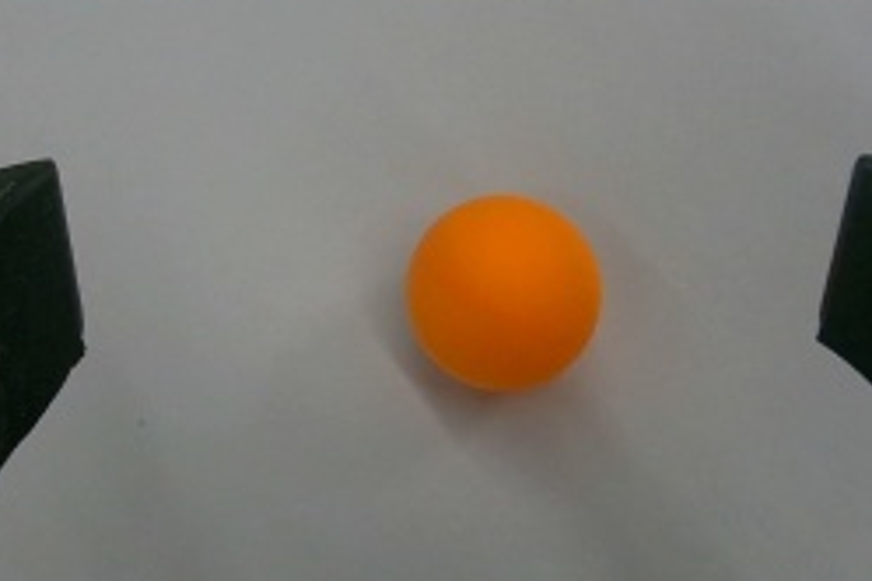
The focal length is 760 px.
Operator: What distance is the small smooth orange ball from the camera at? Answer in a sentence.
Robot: By my estimate, the small smooth orange ball is 142 millimeters from the camera.
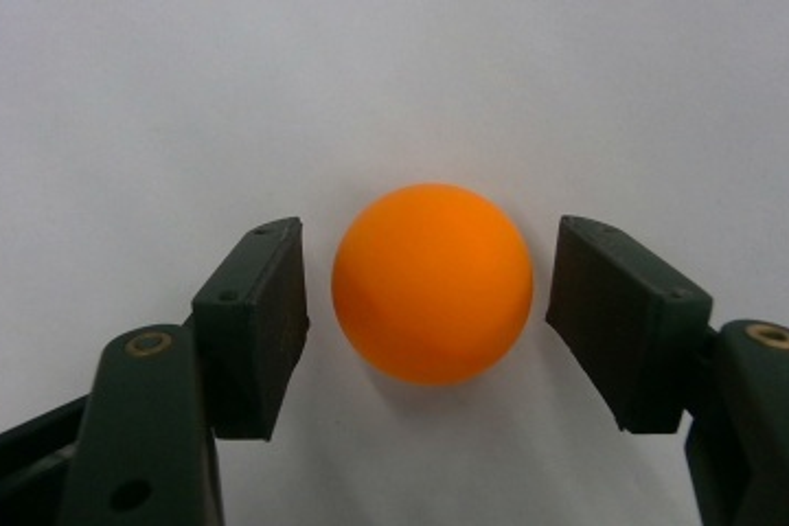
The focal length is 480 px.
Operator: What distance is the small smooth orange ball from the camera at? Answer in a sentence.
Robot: By my estimate, the small smooth orange ball is 82 millimeters from the camera.
